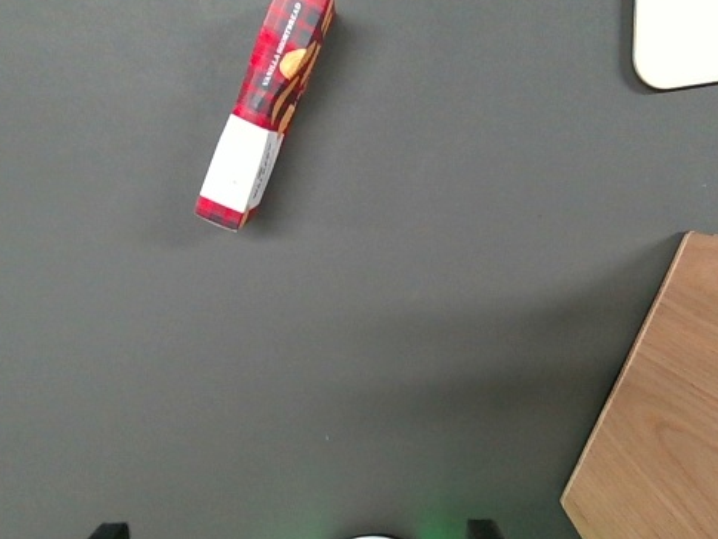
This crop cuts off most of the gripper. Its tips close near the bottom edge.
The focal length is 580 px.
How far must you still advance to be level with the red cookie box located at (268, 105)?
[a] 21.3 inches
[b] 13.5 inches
b
